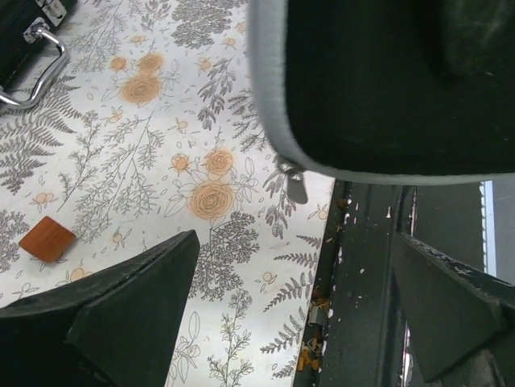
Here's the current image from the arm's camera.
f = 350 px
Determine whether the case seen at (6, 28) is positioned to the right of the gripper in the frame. No.
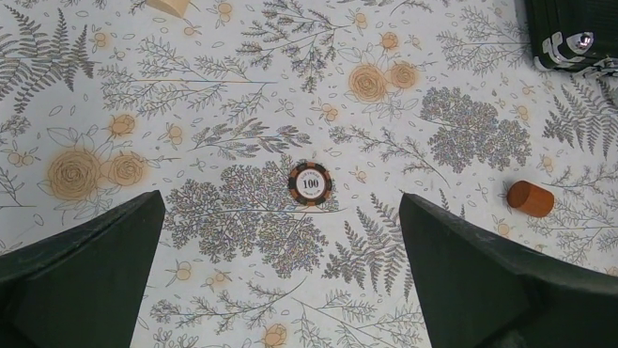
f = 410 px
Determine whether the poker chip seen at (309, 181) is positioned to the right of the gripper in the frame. Yes.
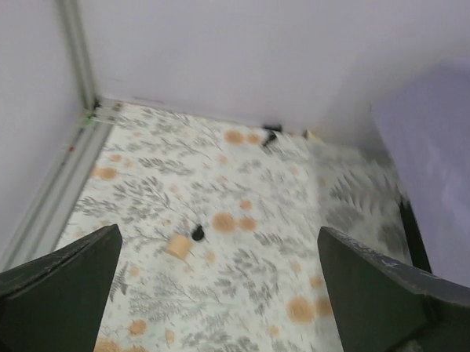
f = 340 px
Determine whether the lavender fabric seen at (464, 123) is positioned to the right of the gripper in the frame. Yes.
